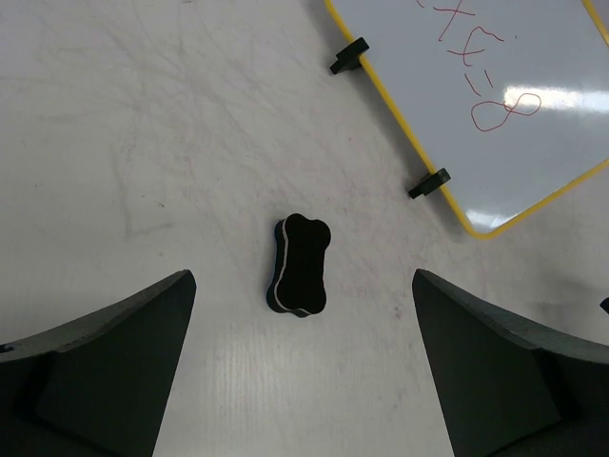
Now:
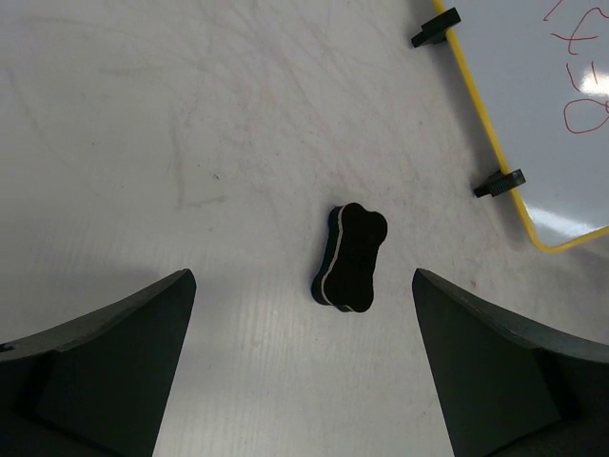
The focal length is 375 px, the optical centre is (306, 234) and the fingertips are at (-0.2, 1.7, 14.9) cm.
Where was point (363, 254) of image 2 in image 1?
[310, 259]
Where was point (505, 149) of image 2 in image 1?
[429, 153]
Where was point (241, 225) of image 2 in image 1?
[190, 246]
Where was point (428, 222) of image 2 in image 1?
[371, 225]
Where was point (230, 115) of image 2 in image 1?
[169, 148]
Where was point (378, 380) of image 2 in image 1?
[344, 379]
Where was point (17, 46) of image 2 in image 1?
out of view
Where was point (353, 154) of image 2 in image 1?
[290, 172]
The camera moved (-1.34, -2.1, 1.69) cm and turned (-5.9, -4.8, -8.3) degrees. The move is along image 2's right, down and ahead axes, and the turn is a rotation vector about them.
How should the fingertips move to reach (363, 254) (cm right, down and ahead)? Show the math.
Same point in image 1: (310, 259)
Lens distortion: small
With the camera's turn undone = (310, 259) rotated by (5.9, 4.8, 8.3) degrees = (341, 223)
Shift in y = 223 - 254 = -31 px
Pixels from centre = 223 - 234 = -11 px
Depth = (focal length * move down - pixels from centre * move ahead) / shift = (375 * (-2.1) - (-11) * 1.69) / (-31) = (-787.5 - (-18.59)) / (-31) = -768.91 / (-31) = 24.8 cm
Right of the camera = (x - centre x) * depth / focal length = (363 - 306) * 24.8 / 375 = 3.8 cm
Down from the camera = (y - centre y) * depth / focal length = (254 - 234) * 24.8 / 375 = 1.3 cm
From the fingertips = (right, down, depth) - fingertips = (3.8, 1.3, 24.8) - (-0.2, 1.7, 14.9) = (4.0, -0.4, 9.9) cm
Between the fingers? no
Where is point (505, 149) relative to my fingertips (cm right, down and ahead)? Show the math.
Same point in image 1: (429, 153)
Lens distortion: small, but there's too little parallax to triangulate reliably
Depth: about 32.6 cm
Right of the camera: about 17.5 cm
Down from the camera: about -7.4 cm
From the fingertips = (right, down, depth) - fingertips = (17.5, -7.4, 32.6) - (-0.2, 1.7, 14.9) = (17.7, -9.1, 17.7) cm
Between the fingers? no
